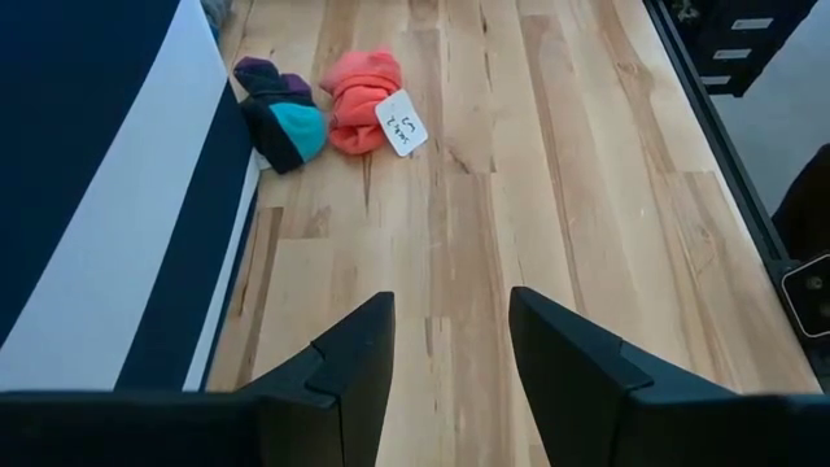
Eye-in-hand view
Please check if the fingers are aligned to the small white tag at (401, 126) within 1 centimetre. (Y/N)
N

Give the along-axis distance from the fingertip plane to the small white tag at (401, 126). Round it. Spell it out.
Twenty-eight centimetres

